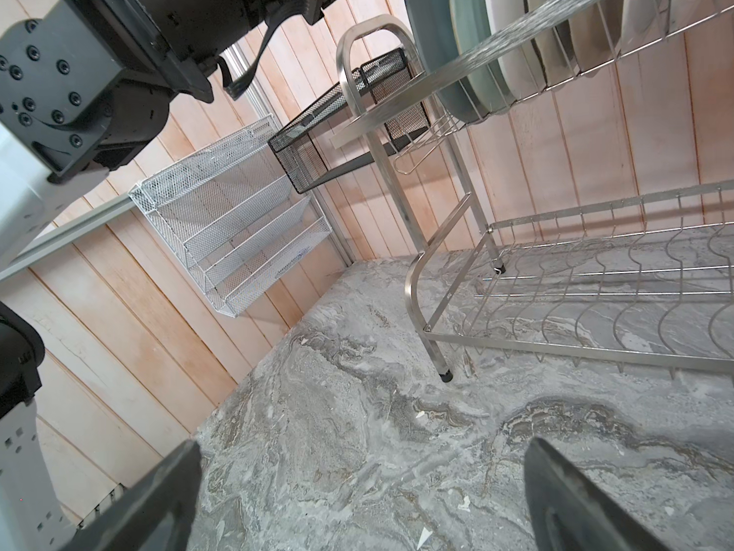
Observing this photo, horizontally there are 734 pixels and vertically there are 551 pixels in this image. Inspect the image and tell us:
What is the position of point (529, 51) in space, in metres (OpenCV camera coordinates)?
(0.115, -0.148, 0.233)

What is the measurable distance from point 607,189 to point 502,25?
419mm

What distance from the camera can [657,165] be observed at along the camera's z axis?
0.470 metres

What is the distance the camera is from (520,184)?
60.9 cm

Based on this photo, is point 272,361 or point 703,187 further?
point 272,361

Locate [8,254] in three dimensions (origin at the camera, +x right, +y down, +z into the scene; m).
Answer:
(-0.250, -0.014, 0.229)

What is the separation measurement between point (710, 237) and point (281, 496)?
63.6 centimetres

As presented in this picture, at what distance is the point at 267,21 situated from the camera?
8.00 inches

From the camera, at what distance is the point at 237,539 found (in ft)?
1.415

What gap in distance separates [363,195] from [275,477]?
0.633m

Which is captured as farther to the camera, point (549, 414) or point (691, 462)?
point (549, 414)

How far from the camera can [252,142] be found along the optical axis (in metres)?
0.780

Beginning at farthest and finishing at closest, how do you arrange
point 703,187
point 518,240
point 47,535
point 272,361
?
point 272,361 > point 518,240 > point 703,187 > point 47,535

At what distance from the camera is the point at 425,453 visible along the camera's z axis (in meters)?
0.391

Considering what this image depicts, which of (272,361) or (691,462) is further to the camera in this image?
(272,361)

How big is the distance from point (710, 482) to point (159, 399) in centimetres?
88.6

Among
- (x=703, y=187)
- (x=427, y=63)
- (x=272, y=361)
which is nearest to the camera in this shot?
(x=427, y=63)

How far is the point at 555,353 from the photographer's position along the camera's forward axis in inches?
15.57

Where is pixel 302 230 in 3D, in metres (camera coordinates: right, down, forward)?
(-0.171, -0.110, 0.867)

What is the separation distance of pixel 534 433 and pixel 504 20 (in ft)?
1.131

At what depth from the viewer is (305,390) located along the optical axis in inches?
24.29

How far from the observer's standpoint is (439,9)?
9.09 inches

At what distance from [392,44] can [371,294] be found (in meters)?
0.477
